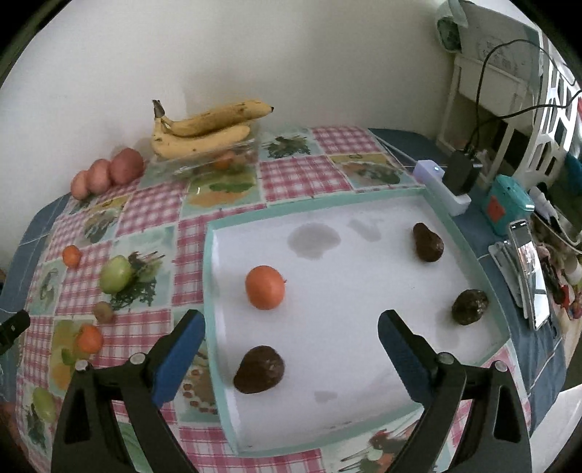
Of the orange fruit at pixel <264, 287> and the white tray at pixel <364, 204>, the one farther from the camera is the white tray.
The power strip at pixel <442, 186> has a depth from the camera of 28.8 cm.
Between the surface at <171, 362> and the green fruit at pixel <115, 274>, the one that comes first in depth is the surface at <171, 362>.
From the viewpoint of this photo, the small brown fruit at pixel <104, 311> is 18.4 cm away.
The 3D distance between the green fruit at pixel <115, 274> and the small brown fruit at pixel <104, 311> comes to 4.8 cm.
